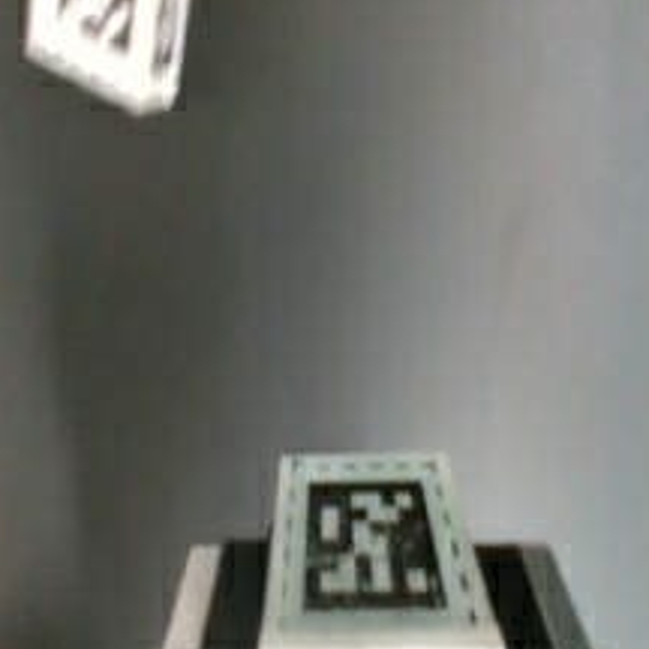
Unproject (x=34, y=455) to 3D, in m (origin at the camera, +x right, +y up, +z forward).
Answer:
(-0.105, -0.027, 0.175)

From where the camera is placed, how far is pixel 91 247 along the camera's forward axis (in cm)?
16.4

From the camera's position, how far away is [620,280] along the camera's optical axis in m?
0.172

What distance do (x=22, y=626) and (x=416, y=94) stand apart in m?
0.185

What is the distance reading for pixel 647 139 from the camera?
0.537 feet

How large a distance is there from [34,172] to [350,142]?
10.4cm

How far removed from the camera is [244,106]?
15.8cm

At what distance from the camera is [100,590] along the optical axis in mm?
185

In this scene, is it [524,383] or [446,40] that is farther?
[524,383]

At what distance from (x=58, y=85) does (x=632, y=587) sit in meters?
0.238

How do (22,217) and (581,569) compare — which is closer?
(22,217)

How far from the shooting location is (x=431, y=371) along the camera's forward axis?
175 millimetres

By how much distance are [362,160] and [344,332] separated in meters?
0.035

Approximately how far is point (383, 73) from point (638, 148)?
91 millimetres

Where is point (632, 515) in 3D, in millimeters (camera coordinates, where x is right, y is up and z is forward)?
(122, -43, 187)

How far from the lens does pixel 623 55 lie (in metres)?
0.159

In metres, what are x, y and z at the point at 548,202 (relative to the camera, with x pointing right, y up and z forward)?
(0.079, 0.024, 0.166)

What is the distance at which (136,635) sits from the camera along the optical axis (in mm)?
189

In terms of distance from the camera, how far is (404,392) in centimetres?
17.6

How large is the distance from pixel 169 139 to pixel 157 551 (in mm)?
88
